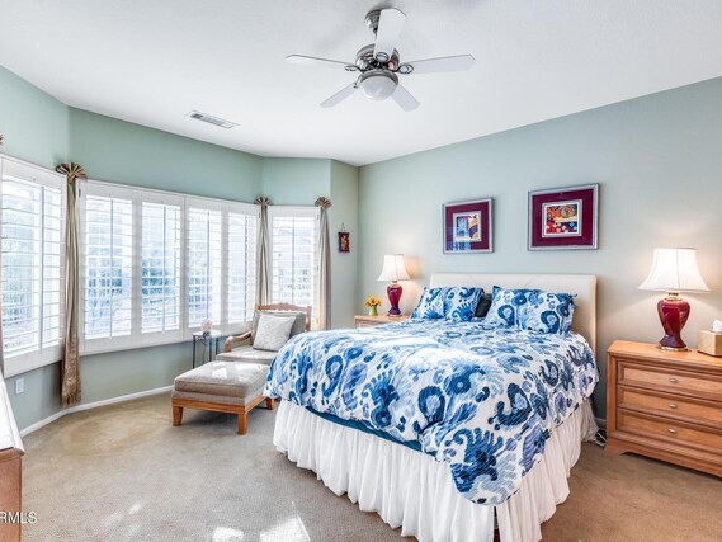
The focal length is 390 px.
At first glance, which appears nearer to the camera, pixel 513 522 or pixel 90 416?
pixel 513 522

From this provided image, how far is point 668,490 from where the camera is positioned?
8.27ft

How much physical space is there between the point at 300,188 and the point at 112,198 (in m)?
2.18

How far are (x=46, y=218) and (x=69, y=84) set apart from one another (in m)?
1.14

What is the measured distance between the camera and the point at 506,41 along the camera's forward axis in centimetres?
252

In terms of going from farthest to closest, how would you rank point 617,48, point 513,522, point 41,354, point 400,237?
point 400,237, point 41,354, point 617,48, point 513,522

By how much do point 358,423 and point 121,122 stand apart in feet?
12.4

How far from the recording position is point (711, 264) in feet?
10.1

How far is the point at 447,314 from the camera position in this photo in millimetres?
3903

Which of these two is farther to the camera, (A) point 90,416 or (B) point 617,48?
(A) point 90,416

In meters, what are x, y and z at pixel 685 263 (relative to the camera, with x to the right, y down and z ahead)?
(2.38, -0.06, 2.92)

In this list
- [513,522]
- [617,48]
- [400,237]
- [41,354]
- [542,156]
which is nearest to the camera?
[513,522]

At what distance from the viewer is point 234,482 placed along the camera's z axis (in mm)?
2525

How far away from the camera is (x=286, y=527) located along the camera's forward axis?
2097mm

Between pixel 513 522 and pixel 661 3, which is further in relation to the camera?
pixel 661 3

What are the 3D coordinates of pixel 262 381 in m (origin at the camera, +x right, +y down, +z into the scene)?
(-0.90, 1.00, 3.55)

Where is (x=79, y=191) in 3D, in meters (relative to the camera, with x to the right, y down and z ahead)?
(-2.65, -0.75, 3.64)

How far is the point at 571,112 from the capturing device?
3694 mm

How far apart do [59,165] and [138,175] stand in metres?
0.71

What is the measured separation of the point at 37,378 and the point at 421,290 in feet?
13.0

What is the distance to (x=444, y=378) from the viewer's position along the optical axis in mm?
1972

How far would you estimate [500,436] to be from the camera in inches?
70.0

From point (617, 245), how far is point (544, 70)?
5.46ft
